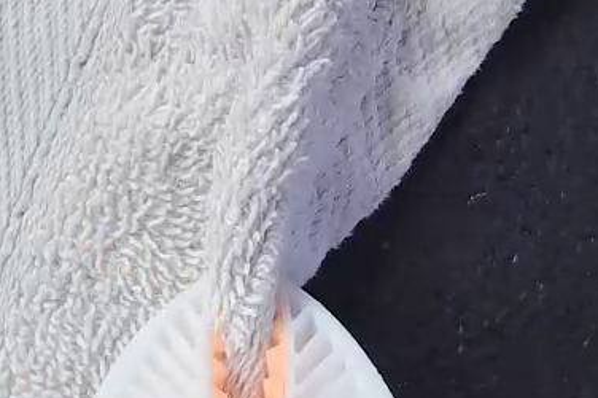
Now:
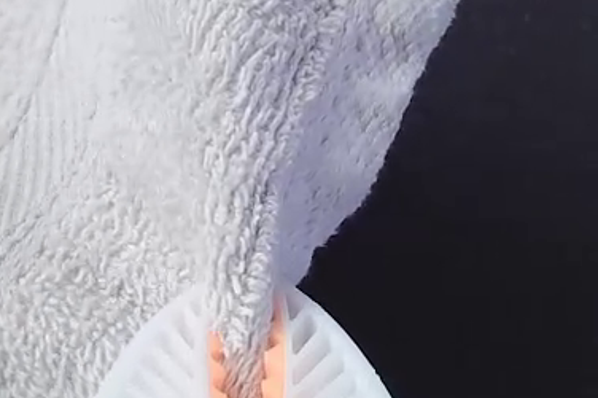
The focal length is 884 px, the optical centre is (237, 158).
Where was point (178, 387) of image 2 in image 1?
moved
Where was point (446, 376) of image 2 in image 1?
out of view
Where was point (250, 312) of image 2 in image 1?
moved
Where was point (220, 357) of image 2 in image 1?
moved
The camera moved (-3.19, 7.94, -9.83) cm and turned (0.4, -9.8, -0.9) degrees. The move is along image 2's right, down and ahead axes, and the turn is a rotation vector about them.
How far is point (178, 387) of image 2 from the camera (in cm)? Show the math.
In image 1: it moved, so can't triangulate
Estimated depth ≈ 11.7 cm
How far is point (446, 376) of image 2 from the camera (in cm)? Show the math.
In image 1: out of view, so can't triangulate
Estimated depth ≈ 19.1 cm
